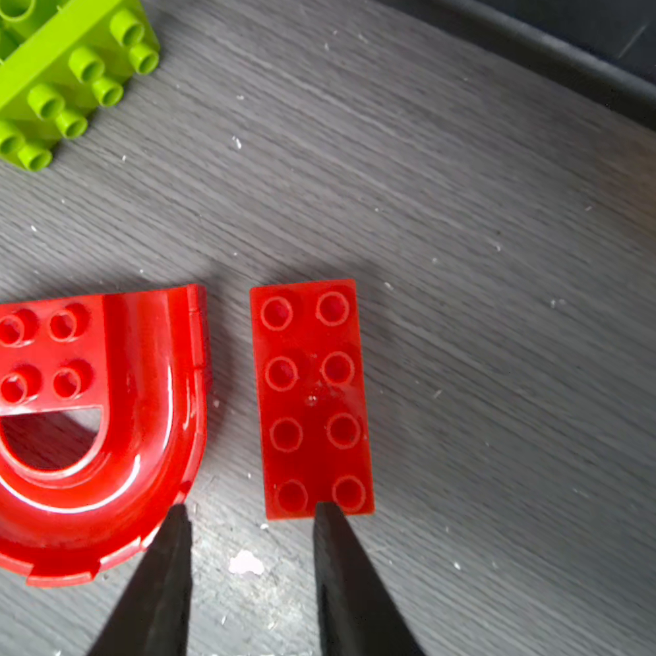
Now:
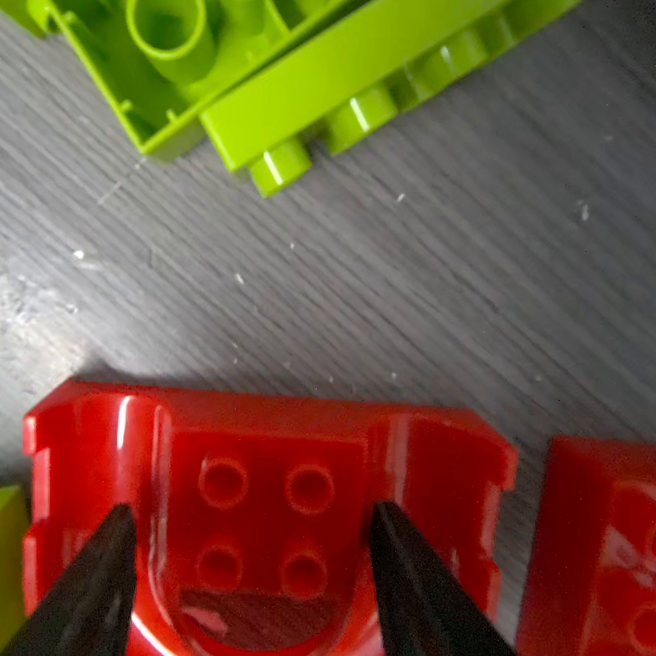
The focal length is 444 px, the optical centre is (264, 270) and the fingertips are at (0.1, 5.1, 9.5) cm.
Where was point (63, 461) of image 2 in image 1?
out of view
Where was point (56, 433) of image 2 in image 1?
out of view
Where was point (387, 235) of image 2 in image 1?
[120, 182]
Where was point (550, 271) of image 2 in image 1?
[226, 183]
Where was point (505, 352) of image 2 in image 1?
[209, 241]
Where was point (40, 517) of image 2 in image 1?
out of view
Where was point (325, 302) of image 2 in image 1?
[89, 232]
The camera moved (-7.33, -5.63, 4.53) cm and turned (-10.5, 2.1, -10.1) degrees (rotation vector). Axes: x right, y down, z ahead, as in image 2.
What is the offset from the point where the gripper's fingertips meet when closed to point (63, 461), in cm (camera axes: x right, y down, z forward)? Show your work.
Match in image 1: out of view, so can't triangulate
Depth by eye: about 9.1 cm
Right of the camera: about -4.1 cm
Down from the camera: about 3.7 cm
Offset = (right, down, depth) - fingertips = (-4.1, 3.7, 9.1) - (0.1, 5.1, 9.5) = (-4.2, -1.4, -0.4) cm
Between the fingers? maybe
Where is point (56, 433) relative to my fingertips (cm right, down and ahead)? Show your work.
Match in image 1: out of view, so can't triangulate
Depth by eye: about 8.9 cm
Right of the camera: about -4.2 cm
Down from the camera: about 3.0 cm
Offset = (right, down, depth) - fingertips = (-4.2, 3.0, 8.9) - (0.1, 5.1, 9.5) = (-4.3, -2.1, -0.6) cm
Between the fingers? no
